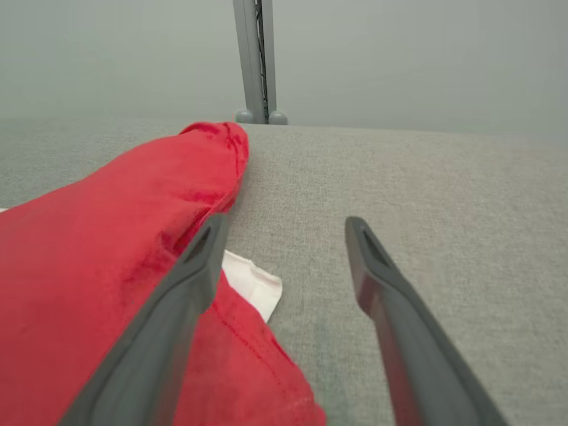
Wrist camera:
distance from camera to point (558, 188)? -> Somewhere near 235 millimeters.
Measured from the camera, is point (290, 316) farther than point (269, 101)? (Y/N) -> N
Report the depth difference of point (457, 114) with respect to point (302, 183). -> by 298 millimeters
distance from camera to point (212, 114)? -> About 627 millimeters from the camera.
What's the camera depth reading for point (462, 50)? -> 468 millimeters from the camera.
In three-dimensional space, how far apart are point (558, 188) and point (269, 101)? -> Best guess: 484 millimeters.
